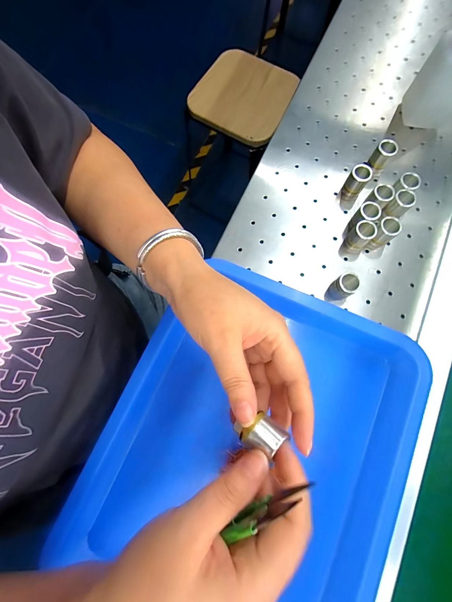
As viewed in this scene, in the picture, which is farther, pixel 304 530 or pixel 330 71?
pixel 330 71

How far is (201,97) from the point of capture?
79.2 centimetres

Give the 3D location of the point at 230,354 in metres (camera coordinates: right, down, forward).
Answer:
(0.003, 0.034, 0.165)

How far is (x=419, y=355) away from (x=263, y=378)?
16.4 cm

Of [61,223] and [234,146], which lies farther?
[234,146]

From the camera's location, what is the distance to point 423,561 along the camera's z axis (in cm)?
25.1

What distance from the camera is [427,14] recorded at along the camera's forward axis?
39.0cm

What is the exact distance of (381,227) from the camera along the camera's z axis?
0.940 ft

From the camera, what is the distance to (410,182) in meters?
0.29

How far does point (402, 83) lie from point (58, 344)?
52.7cm

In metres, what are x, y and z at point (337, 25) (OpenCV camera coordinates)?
(0.168, -0.416, 0.393)

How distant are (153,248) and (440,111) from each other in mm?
394

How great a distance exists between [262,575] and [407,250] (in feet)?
1.08

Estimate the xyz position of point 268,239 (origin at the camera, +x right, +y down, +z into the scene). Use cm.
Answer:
(5.1, -7.5, 31.6)

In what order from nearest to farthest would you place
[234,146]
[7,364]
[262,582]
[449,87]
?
[262,582] → [7,364] → [449,87] → [234,146]

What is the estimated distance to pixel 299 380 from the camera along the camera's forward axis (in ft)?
0.54

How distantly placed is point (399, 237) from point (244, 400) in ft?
0.92

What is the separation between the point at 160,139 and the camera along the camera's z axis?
1167mm

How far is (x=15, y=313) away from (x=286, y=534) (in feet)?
0.67

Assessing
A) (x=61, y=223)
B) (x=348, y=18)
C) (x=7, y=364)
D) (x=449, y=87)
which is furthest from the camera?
(x=348, y=18)

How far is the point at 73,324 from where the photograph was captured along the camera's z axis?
0.20 m

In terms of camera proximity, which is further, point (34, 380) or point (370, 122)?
point (370, 122)

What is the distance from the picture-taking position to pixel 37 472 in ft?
0.70
